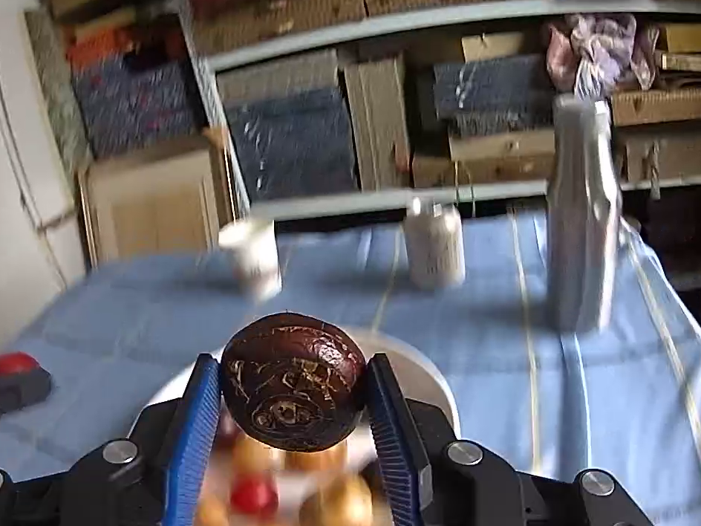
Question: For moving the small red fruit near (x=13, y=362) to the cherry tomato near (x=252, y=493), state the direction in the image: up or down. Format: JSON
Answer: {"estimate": "down"}

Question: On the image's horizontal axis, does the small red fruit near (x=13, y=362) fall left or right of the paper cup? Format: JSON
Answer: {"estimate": "left"}

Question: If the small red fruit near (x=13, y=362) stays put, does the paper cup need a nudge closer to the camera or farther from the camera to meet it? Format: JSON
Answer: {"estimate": "closer"}

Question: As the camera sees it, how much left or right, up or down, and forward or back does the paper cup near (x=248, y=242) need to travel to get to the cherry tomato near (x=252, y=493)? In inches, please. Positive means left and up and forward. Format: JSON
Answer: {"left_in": -1.1, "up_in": -6.7, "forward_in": -10.8}

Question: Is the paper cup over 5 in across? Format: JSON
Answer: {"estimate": false}

